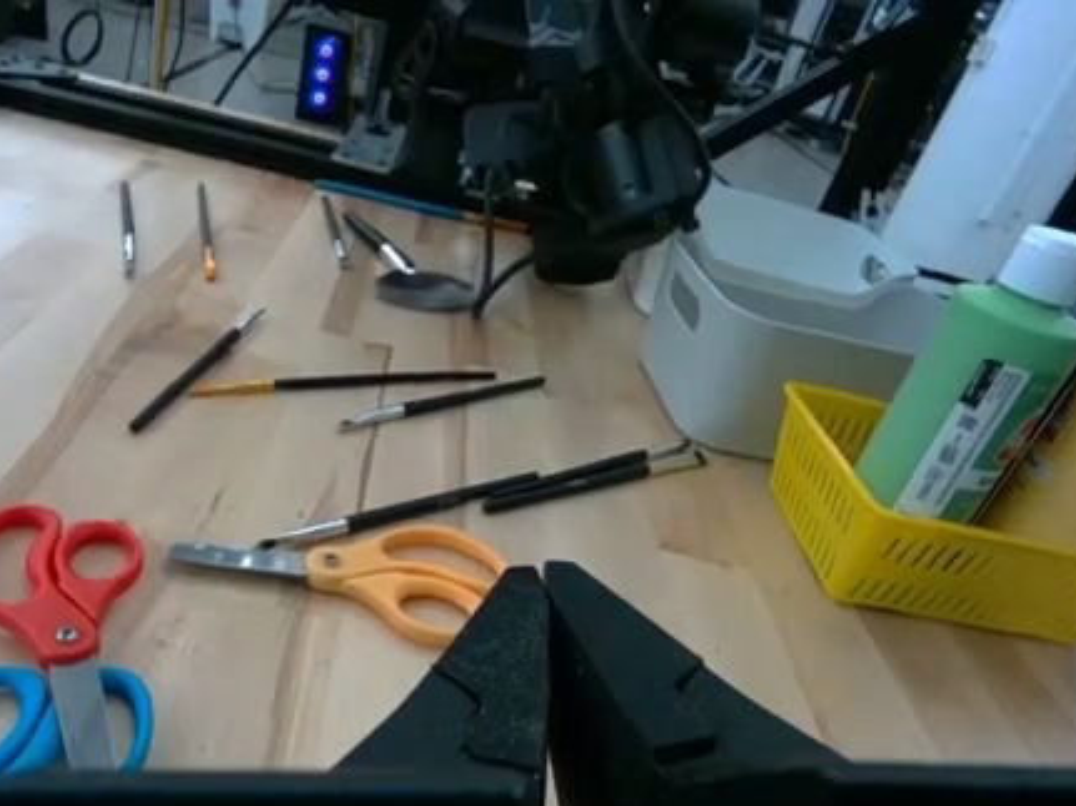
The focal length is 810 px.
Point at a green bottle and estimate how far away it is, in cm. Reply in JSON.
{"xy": [1007, 348], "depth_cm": 29.9}
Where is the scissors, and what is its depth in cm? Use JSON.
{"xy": [350, 570], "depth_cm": 29.2}
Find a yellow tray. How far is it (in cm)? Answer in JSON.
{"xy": [899, 562], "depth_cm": 33.2}
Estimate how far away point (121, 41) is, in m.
4.51
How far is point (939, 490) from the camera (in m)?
0.33
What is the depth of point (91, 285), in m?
0.44
